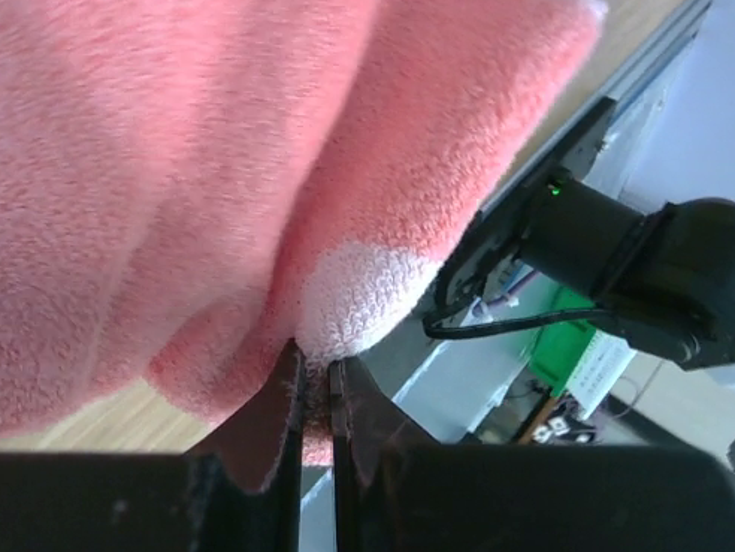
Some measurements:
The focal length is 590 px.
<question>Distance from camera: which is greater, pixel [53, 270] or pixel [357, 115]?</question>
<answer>pixel [357, 115]</answer>
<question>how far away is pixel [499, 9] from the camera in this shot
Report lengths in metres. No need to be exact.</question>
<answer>0.12</answer>
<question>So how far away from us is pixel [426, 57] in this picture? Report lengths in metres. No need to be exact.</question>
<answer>0.13</answer>
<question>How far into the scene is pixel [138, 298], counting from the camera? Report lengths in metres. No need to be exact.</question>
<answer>0.13</answer>
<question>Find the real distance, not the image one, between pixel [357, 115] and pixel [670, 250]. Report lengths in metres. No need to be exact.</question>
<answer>0.26</answer>
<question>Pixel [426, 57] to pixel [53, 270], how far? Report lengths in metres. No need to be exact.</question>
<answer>0.09</answer>
